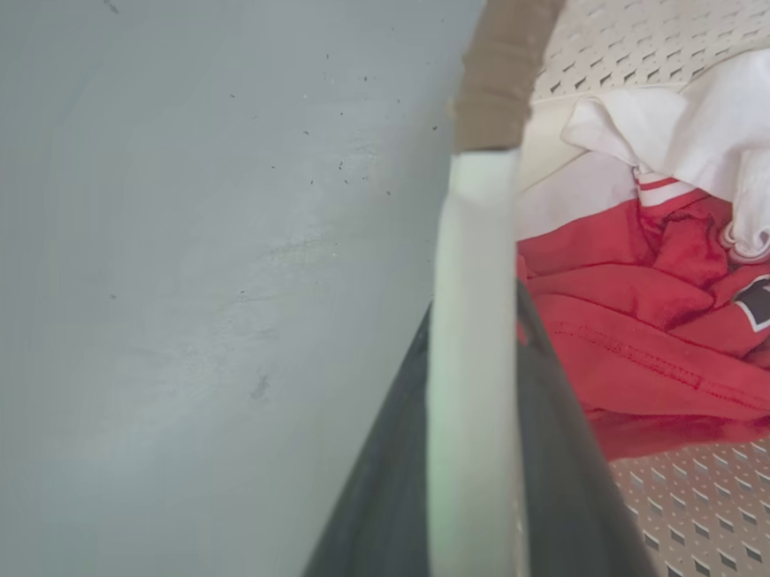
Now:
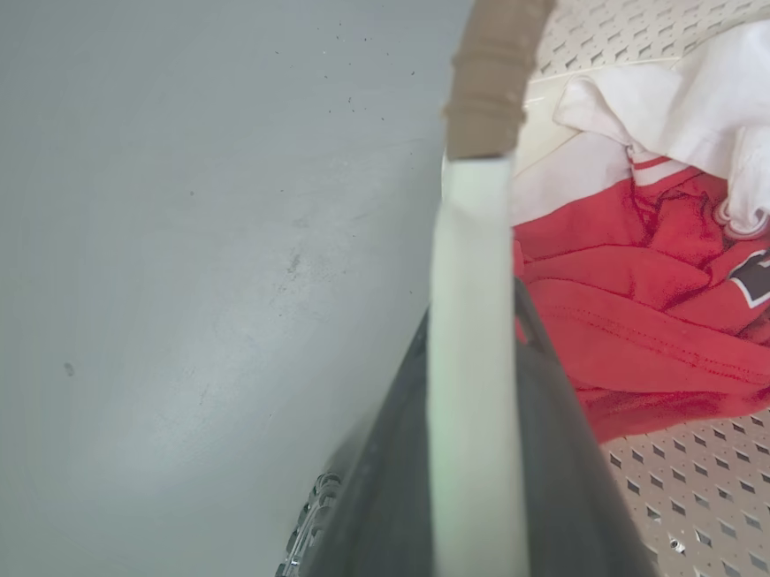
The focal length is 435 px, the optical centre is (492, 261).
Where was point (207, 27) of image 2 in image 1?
[116, 75]
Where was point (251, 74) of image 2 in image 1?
[182, 144]
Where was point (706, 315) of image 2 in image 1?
moved
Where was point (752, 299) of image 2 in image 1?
moved
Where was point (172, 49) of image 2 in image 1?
[70, 107]
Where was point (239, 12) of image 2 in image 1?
[160, 52]
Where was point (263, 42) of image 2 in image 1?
[196, 96]
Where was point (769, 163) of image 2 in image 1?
moved
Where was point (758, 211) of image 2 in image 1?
moved
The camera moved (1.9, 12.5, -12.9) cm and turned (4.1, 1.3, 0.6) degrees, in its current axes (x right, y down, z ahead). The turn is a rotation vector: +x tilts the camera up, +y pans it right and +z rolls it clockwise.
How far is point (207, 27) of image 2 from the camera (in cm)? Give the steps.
In image 1: (116, 75)
Lens distortion: too large to triangulate
Estimated depth ≈ 40.6 cm
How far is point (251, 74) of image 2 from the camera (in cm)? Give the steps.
In image 1: (182, 144)
Lens distortion: small
With the camera's turn undone = (182, 144) rotated by (-4.1, -1.3, -0.6) degrees = (171, 178)
Parallax in y = 178 - 74 = 104 px
Pixels from centre = 178 - 261 = -83 px
Depth = (focal length · move down - pixels from centre · move ahead) / parallax = (435 · 12.5 - (-83) · (-12.9)) / 104 = (5437.5 - 1070.7) / 104 = 4366.8 / 104 = 42.0 cm
